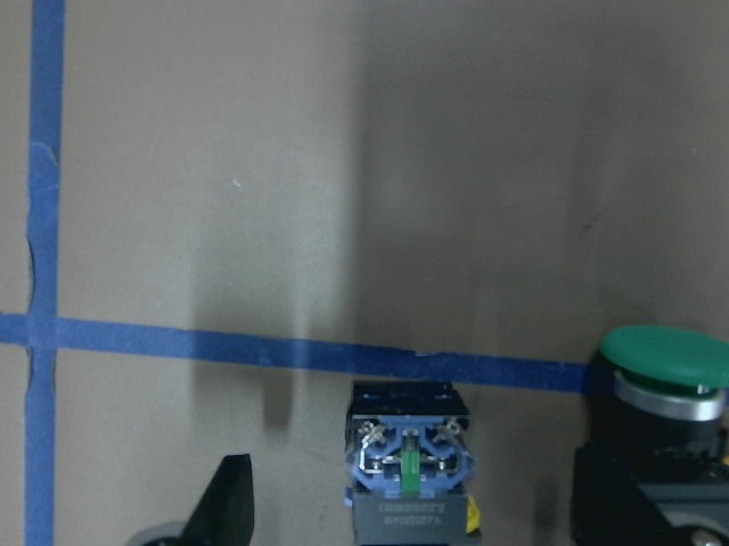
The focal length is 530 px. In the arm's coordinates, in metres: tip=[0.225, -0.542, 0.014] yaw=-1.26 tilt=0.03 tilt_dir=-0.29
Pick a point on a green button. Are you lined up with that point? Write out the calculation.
Green button: at (662, 353)
Spot straight below the gripper: (408, 464)
Error right in the image ≈ 0.069 m
Error up in the image ≈ 0.036 m
Image right, in the arm's axes = (cos(yaw), sin(yaw)) = (cos(-1.26), sin(-1.26)) = (0.306, -0.952)
Image up, in the arm's axes = (-sin(yaw), cos(yaw)) = (0.952, 0.306)
Move = error right × image right + error up × image up = 0.069 × (0.306, -0.952) + 0.036 × (0.952, 0.306) = (0.055, -0.055) m
New position = tip + move = (0.225, -0.542) + (0.055, -0.055) = (0.280, -0.597) m
Length of the move = √(0.055² + (-0.055)²) = 0.078 m
Lined up (within 0.02 m)? 0.078 ≥ 0.02, so no
